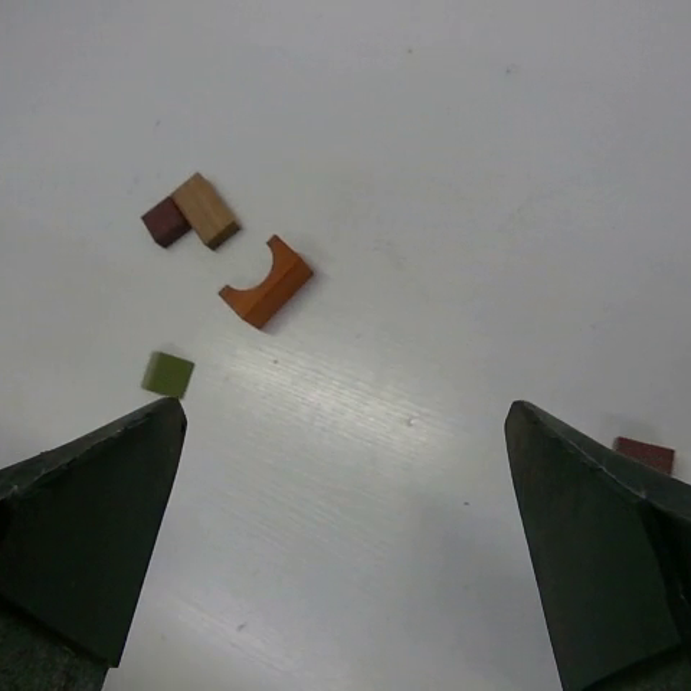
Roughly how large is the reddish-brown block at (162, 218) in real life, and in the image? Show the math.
Physical size ≈ 3.4 cm
Edge pixels: (154, 207), (178, 239)
Size in pixels = √((178 - 154)² + (239 - 207)²) = 40 px
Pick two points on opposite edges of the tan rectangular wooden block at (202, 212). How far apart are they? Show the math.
Physical size ≈ 3.2 cm
Edge pixels: (190, 222), (222, 198)
Size in pixels = √((222 - 190)² + (222 - 198)²) = 40 px
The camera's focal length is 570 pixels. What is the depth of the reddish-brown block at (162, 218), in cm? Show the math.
Distance from the camera = focal length × physical size / size in pixels = 570 × 3.4 / 40 = 48.5 cm
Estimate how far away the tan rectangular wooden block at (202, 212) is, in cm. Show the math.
Distance from the camera = focal length × physical size / size in pixels = 570 × 3.2 / 40 = 45.6 cm
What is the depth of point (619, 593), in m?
0.082
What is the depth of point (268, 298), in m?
0.403
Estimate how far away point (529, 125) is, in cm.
41.2
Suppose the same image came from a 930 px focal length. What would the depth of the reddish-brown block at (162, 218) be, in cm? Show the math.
Distance from the camera = focal length × physical size / size in pixels = 930 × 3.4 / 40 = 79.0 cm
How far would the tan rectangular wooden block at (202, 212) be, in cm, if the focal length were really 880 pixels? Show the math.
Distance from the camera = focal length × physical size / size in pixels = 880 × 3.2 / 40 = 70.4 cm
